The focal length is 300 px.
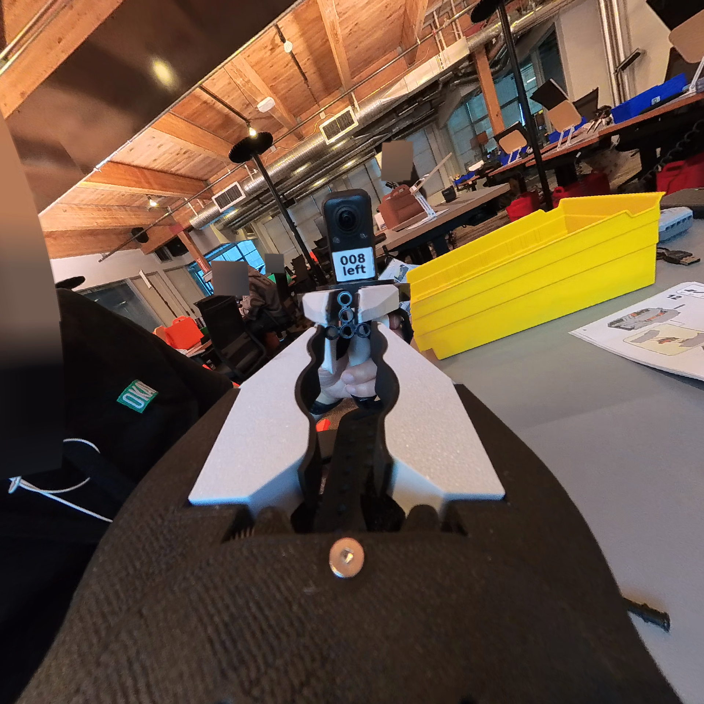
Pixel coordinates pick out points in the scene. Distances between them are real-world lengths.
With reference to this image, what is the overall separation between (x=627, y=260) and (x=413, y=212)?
2556 mm

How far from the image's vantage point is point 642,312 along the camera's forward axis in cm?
31.6

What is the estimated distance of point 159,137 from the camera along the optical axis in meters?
4.01

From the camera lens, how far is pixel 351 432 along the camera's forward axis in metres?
0.34

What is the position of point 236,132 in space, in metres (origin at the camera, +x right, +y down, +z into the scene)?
(-1.902, -3.620, 4.872)

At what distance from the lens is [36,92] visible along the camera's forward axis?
2.46m

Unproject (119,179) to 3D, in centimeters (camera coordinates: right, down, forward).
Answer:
(-327.1, -242.5, 416.0)

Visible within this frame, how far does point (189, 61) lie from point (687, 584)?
3800 millimetres

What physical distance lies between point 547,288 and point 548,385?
0.14 m

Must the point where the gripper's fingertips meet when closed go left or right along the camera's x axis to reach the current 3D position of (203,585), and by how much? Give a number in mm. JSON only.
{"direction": "left", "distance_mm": 22}

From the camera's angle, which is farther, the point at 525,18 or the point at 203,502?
the point at 525,18

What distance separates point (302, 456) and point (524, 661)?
0.05 meters

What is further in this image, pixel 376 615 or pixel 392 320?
pixel 392 320

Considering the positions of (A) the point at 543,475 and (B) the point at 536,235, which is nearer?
(A) the point at 543,475

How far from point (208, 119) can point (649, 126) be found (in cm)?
499.4

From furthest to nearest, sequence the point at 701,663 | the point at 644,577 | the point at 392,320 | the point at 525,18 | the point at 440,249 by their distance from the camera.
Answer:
the point at 525,18 → the point at 440,249 → the point at 392,320 → the point at 644,577 → the point at 701,663

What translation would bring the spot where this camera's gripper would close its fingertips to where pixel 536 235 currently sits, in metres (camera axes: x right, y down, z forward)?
(0.320, -0.188, 0.356)

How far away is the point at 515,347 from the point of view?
372 mm

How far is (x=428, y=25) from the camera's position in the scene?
4988 mm

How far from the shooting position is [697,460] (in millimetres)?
182

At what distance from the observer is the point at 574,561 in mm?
53

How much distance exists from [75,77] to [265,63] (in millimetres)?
2335

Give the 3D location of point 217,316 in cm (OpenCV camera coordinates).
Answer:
(-102.1, -27.2, 224.9)

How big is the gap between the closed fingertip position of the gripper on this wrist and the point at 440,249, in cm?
163.0

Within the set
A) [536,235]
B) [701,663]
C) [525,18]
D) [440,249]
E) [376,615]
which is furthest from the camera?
[525,18]

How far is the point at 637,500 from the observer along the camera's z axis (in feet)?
0.59

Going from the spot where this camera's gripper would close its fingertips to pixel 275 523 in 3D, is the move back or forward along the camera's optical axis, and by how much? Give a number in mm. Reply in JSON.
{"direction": "back", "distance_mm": 95}
